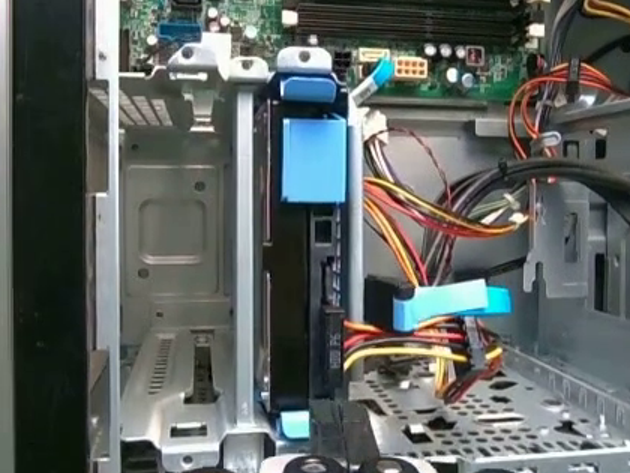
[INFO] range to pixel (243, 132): 184 mm
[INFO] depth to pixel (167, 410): 209 mm
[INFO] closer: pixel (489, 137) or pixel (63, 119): pixel (63, 119)
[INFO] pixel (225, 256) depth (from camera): 335 mm
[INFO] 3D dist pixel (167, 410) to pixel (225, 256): 136 mm
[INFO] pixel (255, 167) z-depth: 195 mm
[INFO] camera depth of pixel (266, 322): 192 mm
